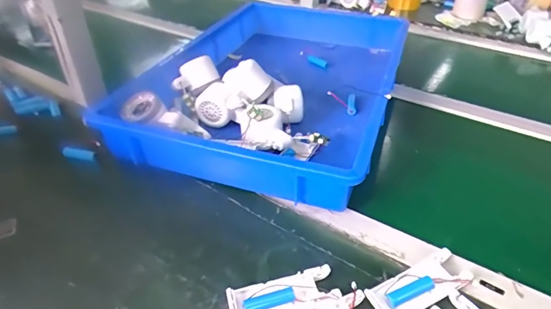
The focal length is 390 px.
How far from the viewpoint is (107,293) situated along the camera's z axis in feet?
1.30

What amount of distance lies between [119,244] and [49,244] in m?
0.08

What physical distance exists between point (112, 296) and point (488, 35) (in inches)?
36.64

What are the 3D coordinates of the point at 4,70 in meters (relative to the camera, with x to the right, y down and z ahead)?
(-0.569, -0.176, 0.841)

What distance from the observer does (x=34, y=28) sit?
0.99m

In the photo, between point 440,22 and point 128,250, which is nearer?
point 128,250

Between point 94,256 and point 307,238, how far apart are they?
233 mm

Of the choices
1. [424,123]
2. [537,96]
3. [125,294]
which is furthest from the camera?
[537,96]

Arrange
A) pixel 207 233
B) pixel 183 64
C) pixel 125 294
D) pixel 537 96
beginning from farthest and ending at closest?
pixel 537 96 > pixel 183 64 > pixel 207 233 > pixel 125 294

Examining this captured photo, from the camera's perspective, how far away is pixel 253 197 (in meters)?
0.50

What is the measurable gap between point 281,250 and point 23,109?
52.1 cm

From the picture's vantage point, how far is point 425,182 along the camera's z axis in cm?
75.5

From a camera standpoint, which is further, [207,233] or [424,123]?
[424,123]

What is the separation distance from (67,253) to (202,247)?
0.483 feet

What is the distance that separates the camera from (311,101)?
2.181 feet

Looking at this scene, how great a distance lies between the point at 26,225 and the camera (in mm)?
472

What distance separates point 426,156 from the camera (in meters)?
0.74

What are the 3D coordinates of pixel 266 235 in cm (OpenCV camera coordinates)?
(-1.1, 9.3, 45.5)

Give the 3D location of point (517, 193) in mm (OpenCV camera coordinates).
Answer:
(467, 75, 749)

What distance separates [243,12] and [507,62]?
2.273ft

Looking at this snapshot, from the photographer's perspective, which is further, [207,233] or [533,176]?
[533,176]

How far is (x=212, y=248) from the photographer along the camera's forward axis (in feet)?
1.44

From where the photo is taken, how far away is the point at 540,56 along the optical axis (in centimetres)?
83.5
